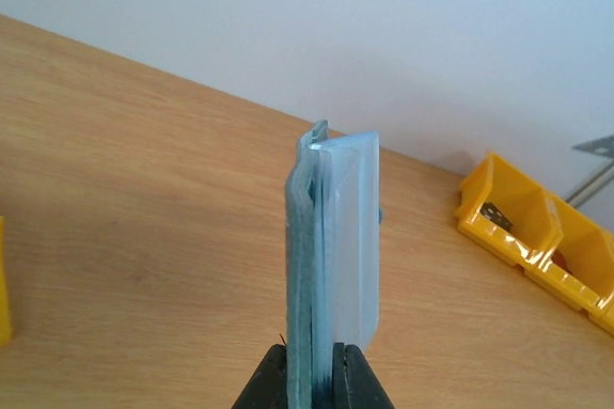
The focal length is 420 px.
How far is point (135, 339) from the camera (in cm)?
28.9
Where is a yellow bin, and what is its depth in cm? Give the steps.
Location: (526, 214)
Edge pixels: (463, 182), (555, 246)
Span in the image = √((555 - 463)² + (246 - 182)²) = 112 px
True span ≈ 17.3 cm
Depth = focal length × true span / span in the image = 420 × 17.3 / 112 = 64.9 cm
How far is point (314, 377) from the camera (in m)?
0.077
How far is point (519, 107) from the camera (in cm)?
68.2
